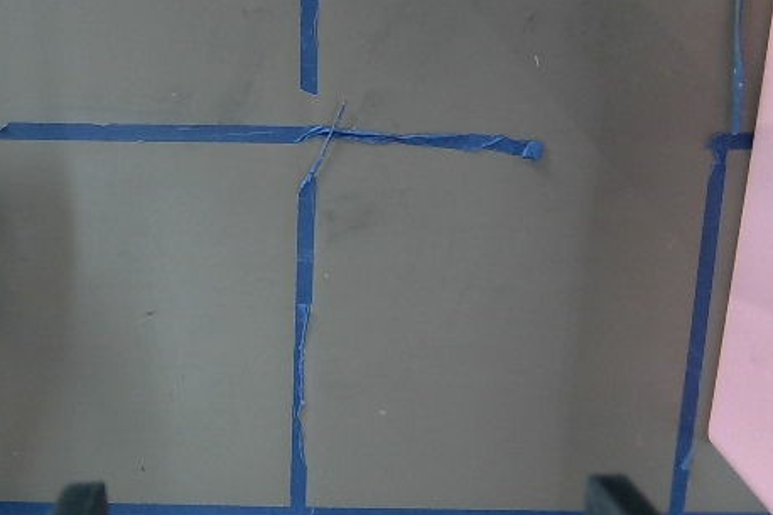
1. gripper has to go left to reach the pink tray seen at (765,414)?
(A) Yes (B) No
(B) No
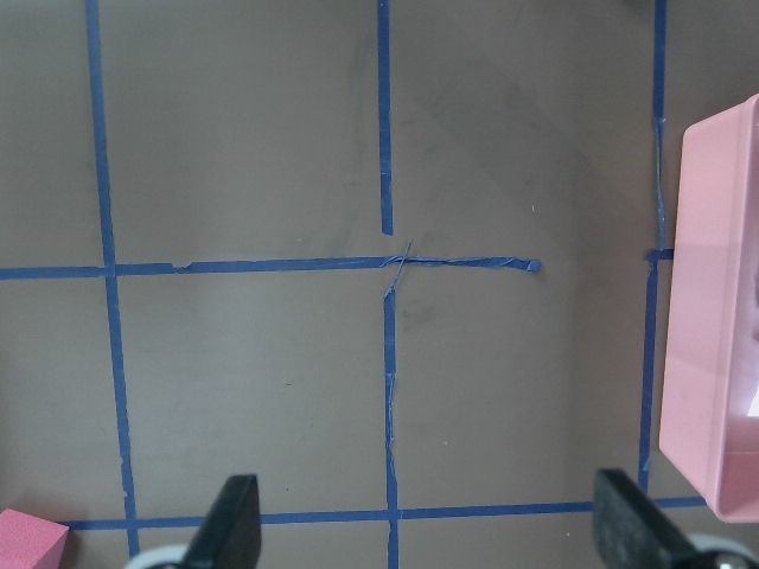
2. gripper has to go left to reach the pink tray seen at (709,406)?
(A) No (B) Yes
(A) No
